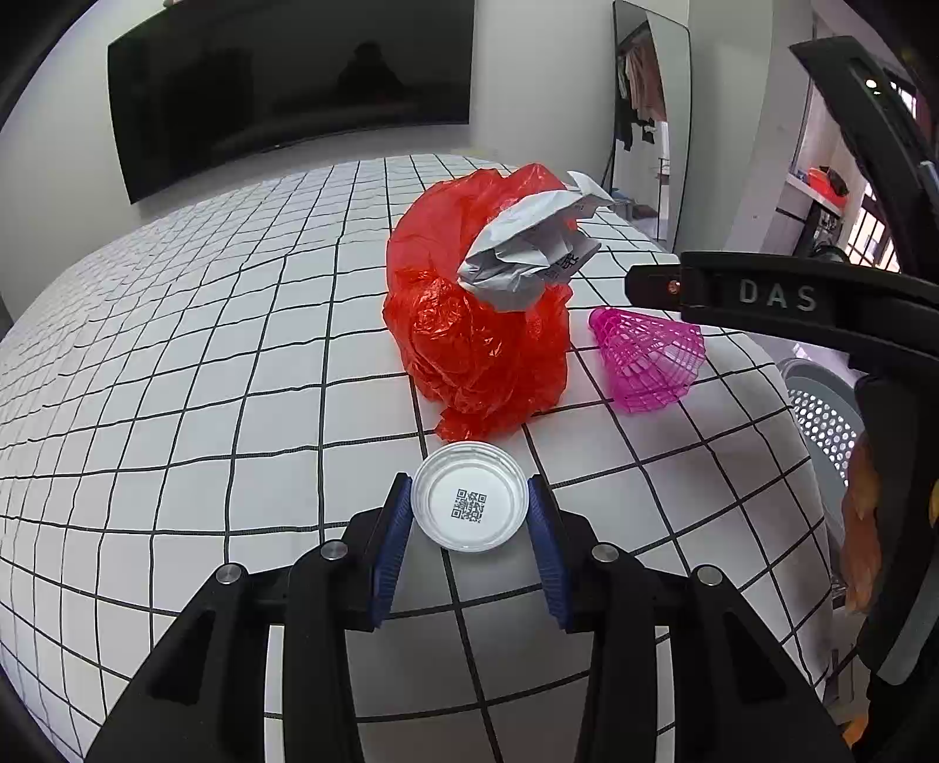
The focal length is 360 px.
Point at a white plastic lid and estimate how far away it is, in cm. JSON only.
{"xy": [470, 488], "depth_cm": 12.8}
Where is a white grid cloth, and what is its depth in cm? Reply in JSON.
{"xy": [206, 395], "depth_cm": 17.0}
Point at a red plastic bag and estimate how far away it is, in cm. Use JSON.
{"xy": [497, 369], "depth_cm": 11.3}
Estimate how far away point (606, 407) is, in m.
0.175
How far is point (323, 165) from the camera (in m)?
1.078
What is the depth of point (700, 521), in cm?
13.2
